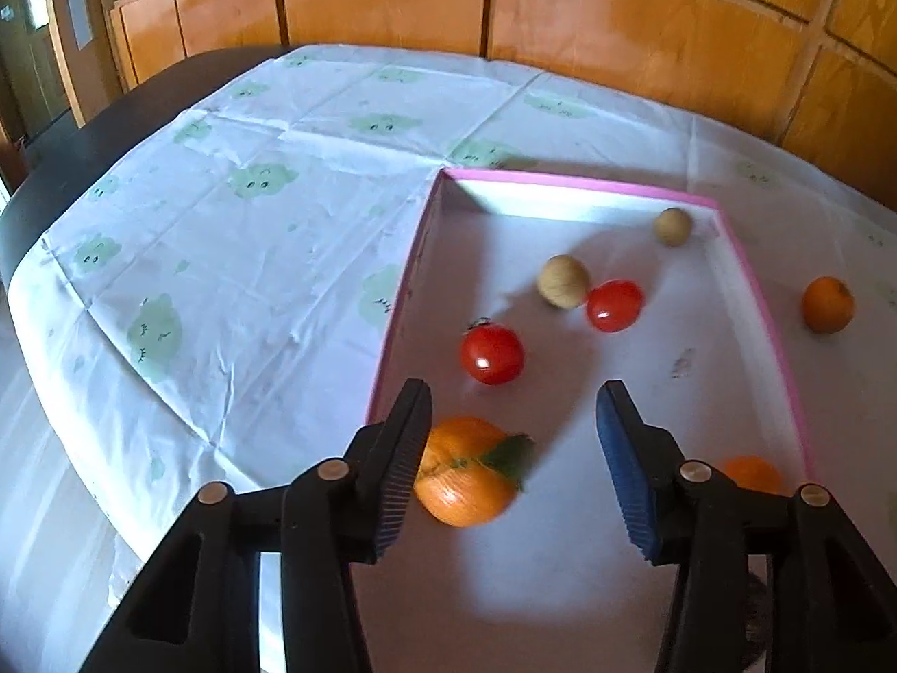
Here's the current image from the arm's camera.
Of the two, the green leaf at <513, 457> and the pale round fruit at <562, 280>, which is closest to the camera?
the green leaf
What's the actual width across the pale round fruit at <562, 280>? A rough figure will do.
0.03 meters
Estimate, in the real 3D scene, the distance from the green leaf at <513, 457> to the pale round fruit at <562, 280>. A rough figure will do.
0.10 meters
